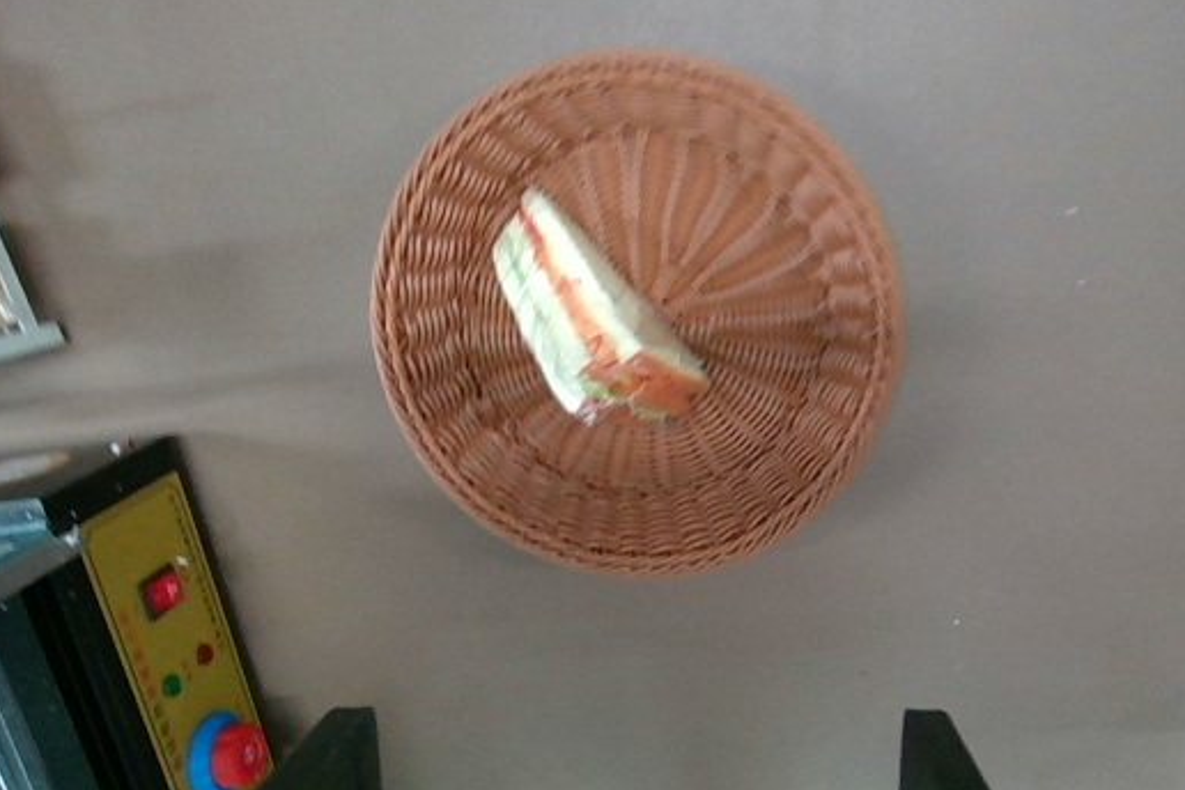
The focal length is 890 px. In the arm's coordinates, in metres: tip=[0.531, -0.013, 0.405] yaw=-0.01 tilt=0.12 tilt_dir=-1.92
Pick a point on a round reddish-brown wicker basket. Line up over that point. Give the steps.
Round reddish-brown wicker basket: at (715, 196)
Spot straight below the gripper: (714, 349)
Offset right in the image ≈ 0.002 m
Offset up in the image ≈ 0.089 m
Image right, in the arm's axes = (cos(yaw), sin(yaw)) = (cos(-0.01), sin(-0.01)) = (1.000, -0.010)
Image up, in the arm's axes = (-sin(yaw), cos(yaw)) = (0.010, 1.000)
Move = offset right * image right + offset up * image up = 0.002 * (1.000, -0.010) + 0.089 * (0.010, 1.000) = (0.003, 0.089) m
Target = tip + move = (0.531, -0.013) + (0.003, 0.089) = (0.534, 0.076) m
Distance to move = sqrt(0.003^2 + 0.089^2) = 0.089 m
Lined up before moving (within 0.02 m)? 0.089 >= 0.02, so no
